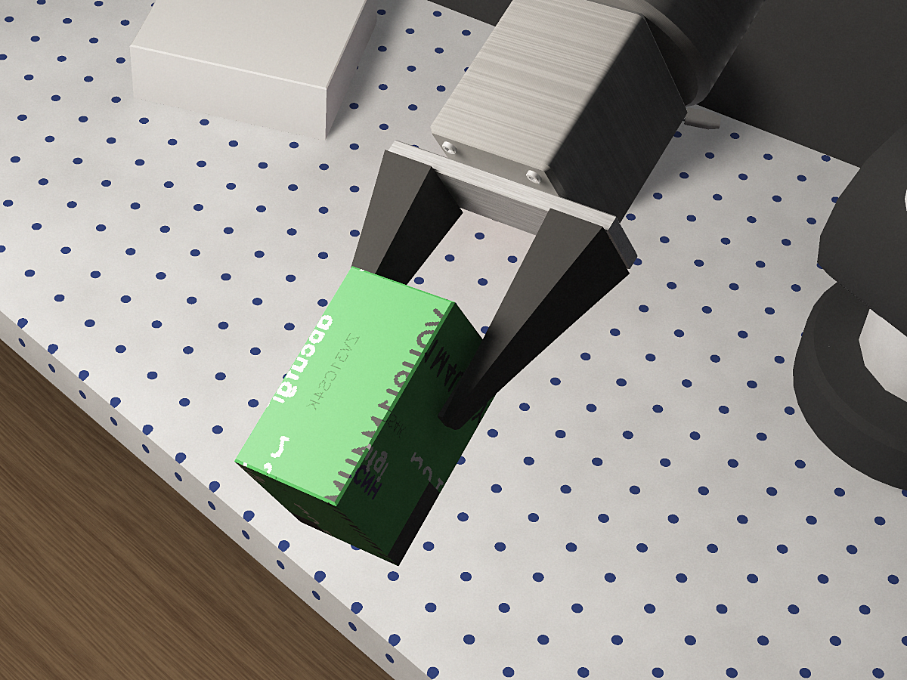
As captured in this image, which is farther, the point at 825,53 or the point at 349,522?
the point at 825,53

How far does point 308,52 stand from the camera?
104.0 centimetres

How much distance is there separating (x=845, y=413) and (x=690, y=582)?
0.379 ft

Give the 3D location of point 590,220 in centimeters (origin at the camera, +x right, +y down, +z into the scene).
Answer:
(4.3, -3.7, 57.8)

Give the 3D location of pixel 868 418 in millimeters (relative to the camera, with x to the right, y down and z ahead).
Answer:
(201, 38, 901)

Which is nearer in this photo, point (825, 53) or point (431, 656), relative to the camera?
point (431, 656)

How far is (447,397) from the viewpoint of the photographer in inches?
22.82

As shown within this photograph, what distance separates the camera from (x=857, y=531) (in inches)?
35.44

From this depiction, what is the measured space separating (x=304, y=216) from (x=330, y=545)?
216 millimetres

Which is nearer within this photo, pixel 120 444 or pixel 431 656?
pixel 431 656

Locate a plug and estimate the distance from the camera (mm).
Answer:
(702, 119), 1078 mm

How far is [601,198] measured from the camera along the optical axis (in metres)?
0.60

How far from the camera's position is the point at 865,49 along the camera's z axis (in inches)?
39.85

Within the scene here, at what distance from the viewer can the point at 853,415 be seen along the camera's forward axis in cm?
90.4

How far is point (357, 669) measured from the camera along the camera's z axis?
1.61m

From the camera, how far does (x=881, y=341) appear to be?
35.57 inches

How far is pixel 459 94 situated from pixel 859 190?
1.049 ft

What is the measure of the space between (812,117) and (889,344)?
0.21m
